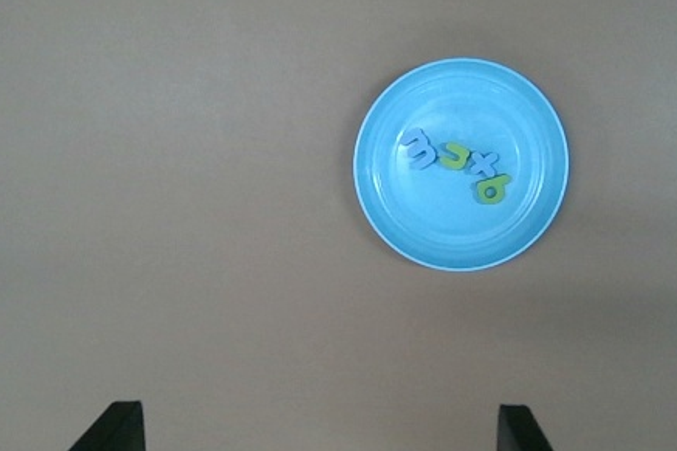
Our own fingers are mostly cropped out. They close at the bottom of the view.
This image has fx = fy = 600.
> Estimate the straight-line distance from the gripper tips to the blue plate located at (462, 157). I need it in cm.
About 44 centimeters
